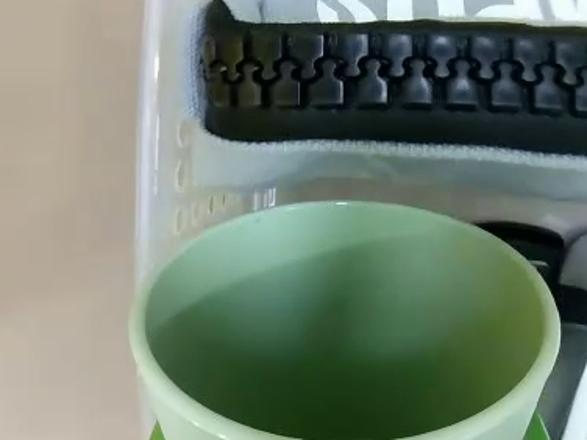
The depth of the cup at (345, 379) is 149 mm.
Pixel (99, 439) lies at roughly 251 mm from the camera.
When pixel (533, 305) and pixel (58, 128) are compared by distance to the camera, the closer is pixel (533, 305).
From where the picture was taken, pixel (464, 136) is about 105 mm away.
Straight-line distance, pixel (533, 305) to the cup at (345, 379): 64 mm.
From the look of it, pixel (325, 42) is 107 mm from the camera.
